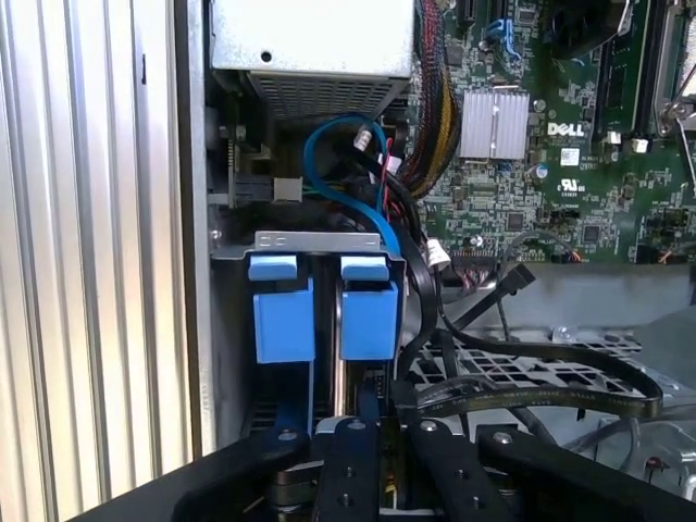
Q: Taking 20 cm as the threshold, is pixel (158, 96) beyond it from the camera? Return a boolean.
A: true
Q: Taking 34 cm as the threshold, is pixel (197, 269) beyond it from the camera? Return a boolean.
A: false
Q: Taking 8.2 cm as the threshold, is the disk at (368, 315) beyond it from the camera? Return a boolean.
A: true
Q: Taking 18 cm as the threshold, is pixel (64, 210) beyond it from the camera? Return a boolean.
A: true
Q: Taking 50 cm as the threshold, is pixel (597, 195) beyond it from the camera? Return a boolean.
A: false
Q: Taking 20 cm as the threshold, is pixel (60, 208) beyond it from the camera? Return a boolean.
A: true
